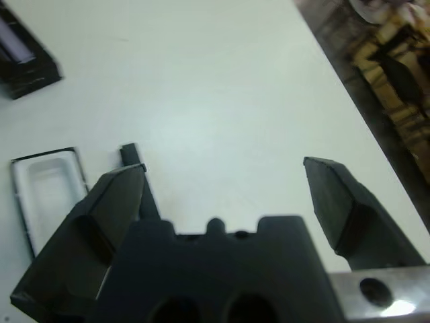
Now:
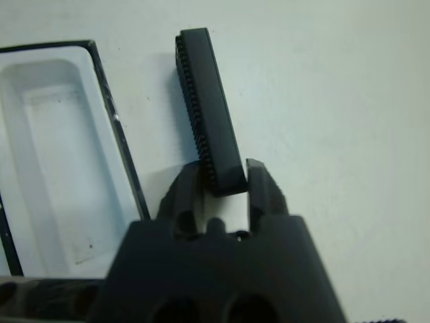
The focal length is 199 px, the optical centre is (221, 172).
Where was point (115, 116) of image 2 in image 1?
[86, 183]
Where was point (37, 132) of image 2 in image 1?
[42, 194]
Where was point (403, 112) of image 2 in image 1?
[286, 153]
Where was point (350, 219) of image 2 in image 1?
[245, 227]
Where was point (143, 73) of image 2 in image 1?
[103, 155]
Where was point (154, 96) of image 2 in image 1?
[110, 167]
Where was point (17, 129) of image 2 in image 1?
[32, 194]
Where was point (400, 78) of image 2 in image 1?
[284, 131]
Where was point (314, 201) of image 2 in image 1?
[217, 217]
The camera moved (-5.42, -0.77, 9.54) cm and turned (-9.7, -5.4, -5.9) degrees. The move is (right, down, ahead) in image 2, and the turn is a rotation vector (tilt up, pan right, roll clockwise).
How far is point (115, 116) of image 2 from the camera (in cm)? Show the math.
In image 1: (86, 183)
Lens distortion: small
With the camera's turn undone = (86, 183) rotated by (9.7, 5.4, 5.9) degrees = (112, 137)
Shift in y = 137 - 116 = 21 px
Pixels from centre = 137 - 172 = -35 px
Depth = (focal length × move down - pixels from centre × move ahead) / shift = (199 × (-0.77) - (-35) × 9.54) / 21 = (-153.23 - (-333.9)) / 21 = 180.67 / 21 = 8.6 cm
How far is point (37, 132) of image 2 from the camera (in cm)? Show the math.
In image 1: (42, 194)
Lens distortion: small
With the camera's turn undone = (42, 194) rotated by (9.7, 5.4, 5.9) degrees = (73, 144)
Shift in x = 73 - 37 = 36 px
Pixels from centre = 73 - 221 = -148 px
Depth = (focal length × move right - pixels from centre × move ahead) / shift = (199 × (-5.42) - (-148) × 9.54) / 36 = (-1078.58 - (-1411.92)) / 36 = 333.34 / 36 = 9.3 cm
